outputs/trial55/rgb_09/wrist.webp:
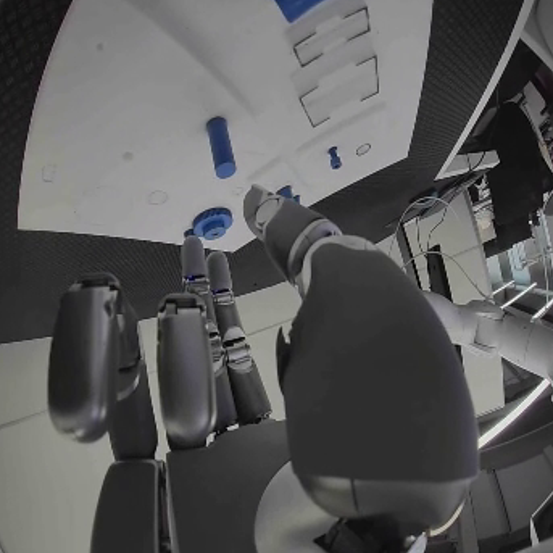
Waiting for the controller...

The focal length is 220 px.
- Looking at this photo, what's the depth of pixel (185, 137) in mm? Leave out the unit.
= 168
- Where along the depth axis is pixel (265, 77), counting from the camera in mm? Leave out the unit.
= 144
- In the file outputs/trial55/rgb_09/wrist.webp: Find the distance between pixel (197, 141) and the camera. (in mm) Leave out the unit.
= 176
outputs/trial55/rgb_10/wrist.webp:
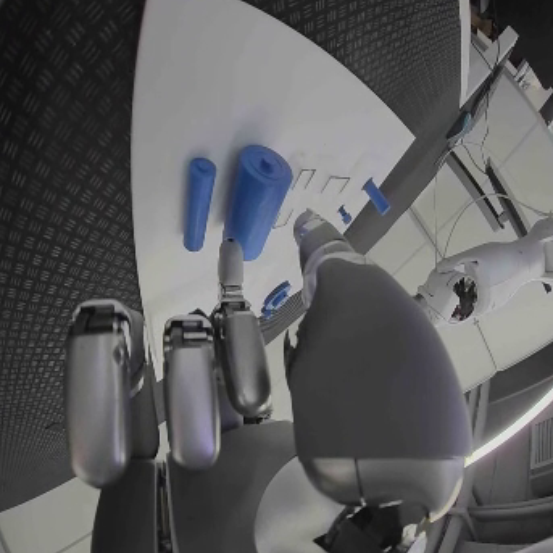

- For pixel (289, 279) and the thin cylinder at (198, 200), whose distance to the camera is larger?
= pixel (289, 279)
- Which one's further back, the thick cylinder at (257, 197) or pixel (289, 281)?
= pixel (289, 281)
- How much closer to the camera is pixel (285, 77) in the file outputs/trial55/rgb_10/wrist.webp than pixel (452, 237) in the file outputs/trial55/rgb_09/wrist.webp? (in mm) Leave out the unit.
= 1028
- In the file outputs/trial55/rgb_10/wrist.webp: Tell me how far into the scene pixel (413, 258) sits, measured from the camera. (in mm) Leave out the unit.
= 1276
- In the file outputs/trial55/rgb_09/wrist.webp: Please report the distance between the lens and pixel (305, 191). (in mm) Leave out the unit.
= 331
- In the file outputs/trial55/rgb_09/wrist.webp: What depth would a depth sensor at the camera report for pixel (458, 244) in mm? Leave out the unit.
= 1111
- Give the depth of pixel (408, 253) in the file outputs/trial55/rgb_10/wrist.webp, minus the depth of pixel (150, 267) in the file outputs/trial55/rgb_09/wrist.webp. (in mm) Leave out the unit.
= 904
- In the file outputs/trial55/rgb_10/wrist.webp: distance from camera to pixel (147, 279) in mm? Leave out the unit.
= 143
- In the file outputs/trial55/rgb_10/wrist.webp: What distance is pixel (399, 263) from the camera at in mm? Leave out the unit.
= 1331
